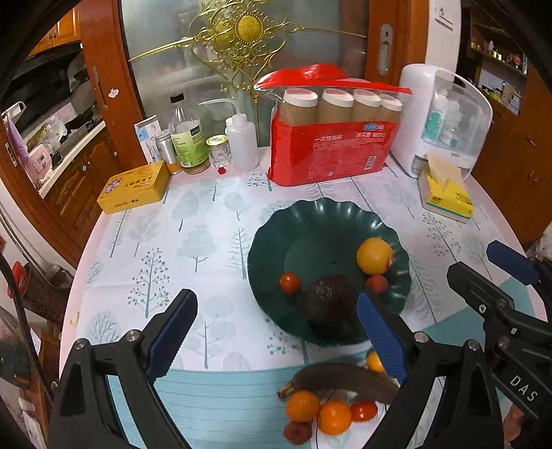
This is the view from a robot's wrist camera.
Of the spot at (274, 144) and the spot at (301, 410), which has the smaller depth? the spot at (301, 410)
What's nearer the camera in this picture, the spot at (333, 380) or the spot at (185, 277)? the spot at (333, 380)
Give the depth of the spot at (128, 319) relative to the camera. 25.8 centimetres
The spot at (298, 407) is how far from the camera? 16.6 centimetres
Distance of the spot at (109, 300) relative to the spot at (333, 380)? 36.9 centimetres
